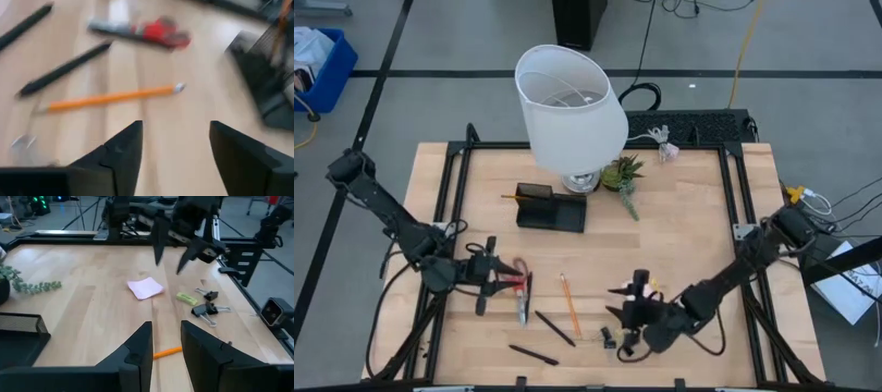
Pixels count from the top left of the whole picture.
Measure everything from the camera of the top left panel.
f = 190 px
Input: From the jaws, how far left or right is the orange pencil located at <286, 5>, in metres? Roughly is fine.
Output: Approximately 0.23 metres right.
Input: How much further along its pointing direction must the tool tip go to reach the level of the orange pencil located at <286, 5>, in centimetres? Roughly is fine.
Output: Around 30 centimetres forward.
